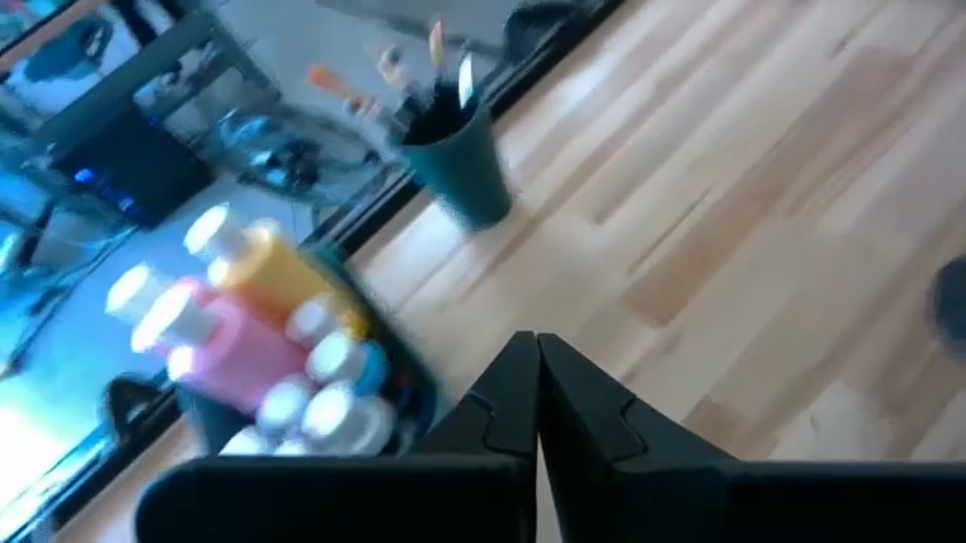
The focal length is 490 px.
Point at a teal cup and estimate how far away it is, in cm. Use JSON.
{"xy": [450, 153], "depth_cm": 34.6}
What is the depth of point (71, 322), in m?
2.215
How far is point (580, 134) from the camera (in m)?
0.447
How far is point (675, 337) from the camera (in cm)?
31.3
